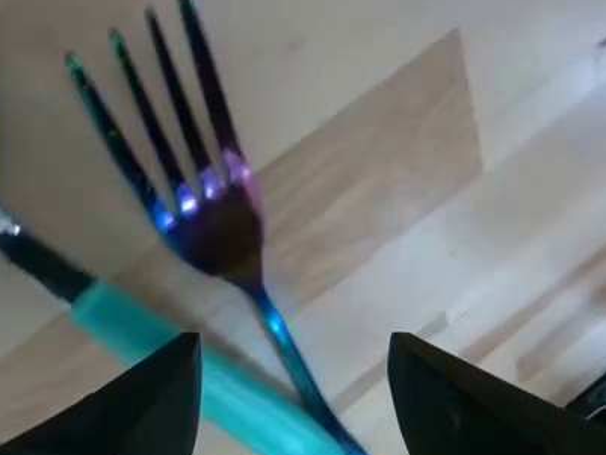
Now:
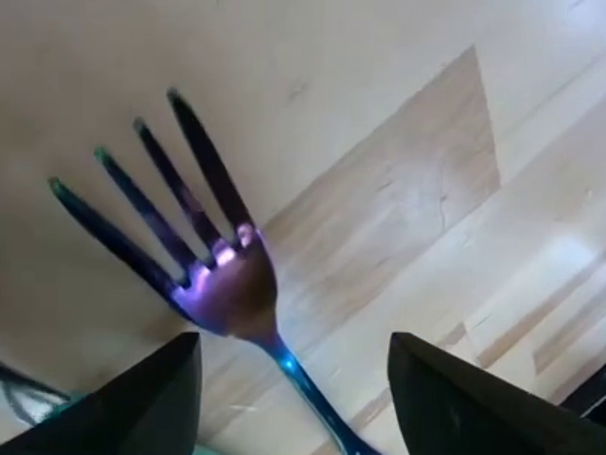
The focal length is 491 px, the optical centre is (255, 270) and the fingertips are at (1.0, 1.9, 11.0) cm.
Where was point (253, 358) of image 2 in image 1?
[240, 309]
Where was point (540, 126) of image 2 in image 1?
[520, 119]
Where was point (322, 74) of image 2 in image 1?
[317, 31]
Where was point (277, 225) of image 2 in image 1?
[267, 175]
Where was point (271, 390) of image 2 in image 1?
[256, 349]
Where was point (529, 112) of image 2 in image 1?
[510, 104]
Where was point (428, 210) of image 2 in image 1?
[411, 186]
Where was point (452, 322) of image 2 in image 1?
[435, 309]
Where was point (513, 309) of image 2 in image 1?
[495, 307]
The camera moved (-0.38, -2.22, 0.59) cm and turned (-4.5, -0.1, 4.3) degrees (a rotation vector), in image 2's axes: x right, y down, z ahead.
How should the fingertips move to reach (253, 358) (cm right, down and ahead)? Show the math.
Same point in image 1: (240, 309)
Lens distortion: small
Without the rotation = (240, 309) rotated by (4.5, 0.1, -4.3) degrees = (242, 271)
Shift in y = 271 − 358 = -87 px
Pixels from centre = 271 − 270 = 1 px
Depth = (focal length × move down − pixels from centre × move ahead) / shift = (491 × (-2.22) − 1 × 0.59) / (-87) = (-1090.02 − 0.59) / (-87) = -1090.61 / (-87) = 12.5 cm
Right of the camera = (x − centre x) × depth / focal length = (253 − 255) × 12.5 / 491 = -0.1 cm
Down from the camera = (y − centre y) × depth / focal length = (358 − 270) × 12.5 / 491 = 2.2 cm
Offset = (right, down, depth) − fingertips = (-0.1, 2.2, 12.5) − (1.0, 1.9, 11.0) = (-1.1, 0.3, 1.5) cm
Would the fingertips close on that exact spot? maybe
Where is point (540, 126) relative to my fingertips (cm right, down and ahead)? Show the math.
Same point in image 1: (520, 119)
Lens distortion: small
Without the rotation = (520, 119) rotated by (4.5, 0.1, -4.3) degrees = (515, 55)
Shift in y = 55 − 126 = -71 px
Pixels from centre = 55 − 270 = -215 px
Depth = (focal length × move down − pixels from centre × move ahead) / shift = (491 × (-2.22) − (-215) × 0.59) / (-71) = (-1090.02 − (-126.85)) / (-71) = -963.17 / (-71) = 13.6 cm
Right of the camera ≈ 8.0 cm
Down from the camera ≈ -4.1 cm
Offset = (right, down, depth) − fingertips = (8.0, -4.1, 13.6) − (1.0, 1.9, 11.0) = (7.0, -6.0, 2.6) cm
Would the fingertips close on that exact spot? no
